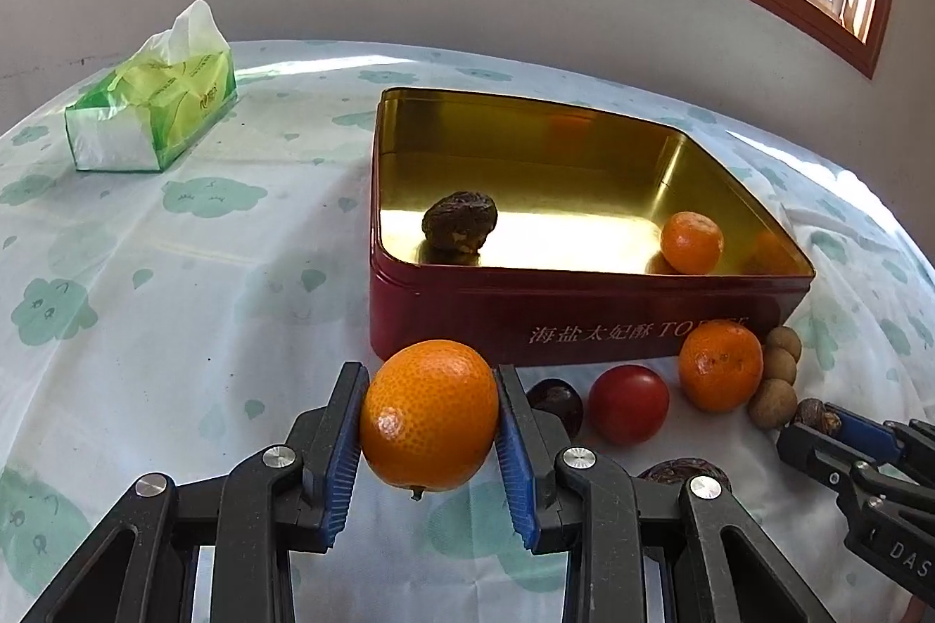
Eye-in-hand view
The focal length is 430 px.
### Putting the small orange @ [693, 242] into the spot the green tissue pack currently occupies means moving it which way in the image, right or left?
left

### If the arm picks up the dark wrinkled fruit @ [459, 221] and sets it down on the green tissue pack, is its sideways motion in the image leftward?
yes

